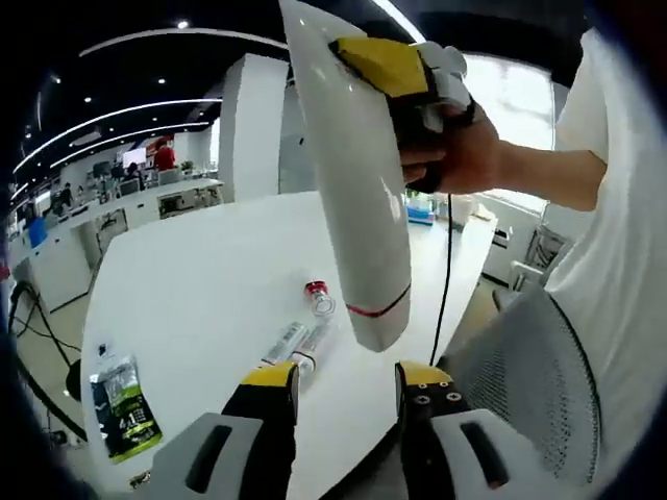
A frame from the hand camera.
**Question:** Which one is farther, camera-wise: the point at (x=329, y=153) or the white table seen at (x=188, y=281)?
(A) the white table seen at (x=188, y=281)
(B) the point at (x=329, y=153)
**Answer:** A

**Question:** Guess how far the point at (x=277, y=143) is from the lens.
(A) 1027 millimetres
(B) 2552 millimetres
(C) 1619 millimetres
**Answer:** B

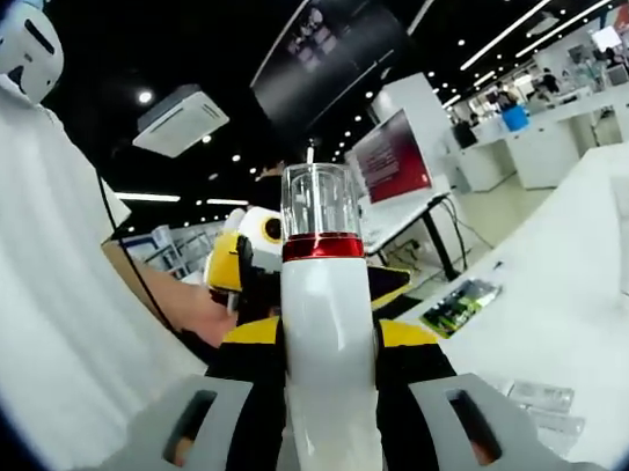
**Question:** Which one is farther, camera-wise: the white pump bottle seen at (x=327, y=369) or the point at (x=356, y=83)?
(A) the white pump bottle seen at (x=327, y=369)
(B) the point at (x=356, y=83)
**Answer:** B

**Question:** Guess how far the point at (x=468, y=117) is from the lens.
(A) 2731 millimetres
(B) 1784 millimetres
(C) 4178 millimetres
(D) 1166 millimetres
**Answer:** C

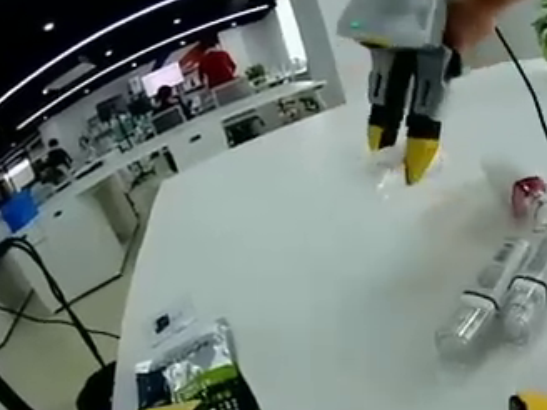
**Question:** Which one is farther, camera-wise: the small red-capped jar seen at (x=532, y=194) or the point at (x=154, y=205)?
(A) the small red-capped jar seen at (x=532, y=194)
(B) the point at (x=154, y=205)
**Answer:** B

**Question:** Guess how far the point at (x=449, y=4) is from the lens.
(A) 148 millimetres
(B) 252 millimetres
**Answer:** B

